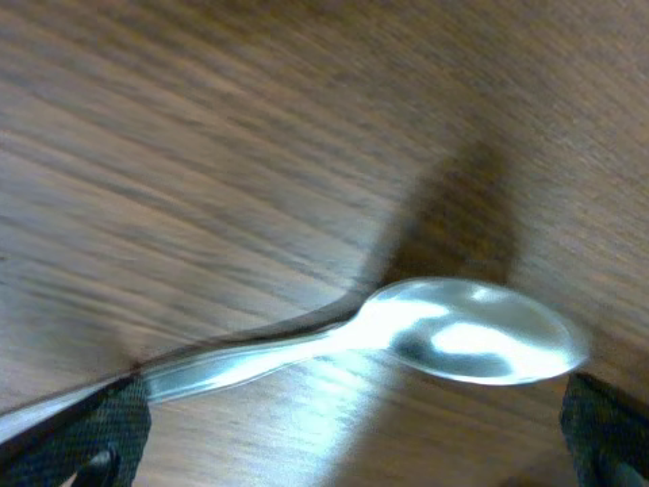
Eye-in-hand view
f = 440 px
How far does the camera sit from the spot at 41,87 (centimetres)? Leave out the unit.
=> 7.2
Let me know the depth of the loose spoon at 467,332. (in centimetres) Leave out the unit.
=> 9.7
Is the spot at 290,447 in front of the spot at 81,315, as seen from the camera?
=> nope
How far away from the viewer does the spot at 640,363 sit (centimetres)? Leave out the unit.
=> 11.8
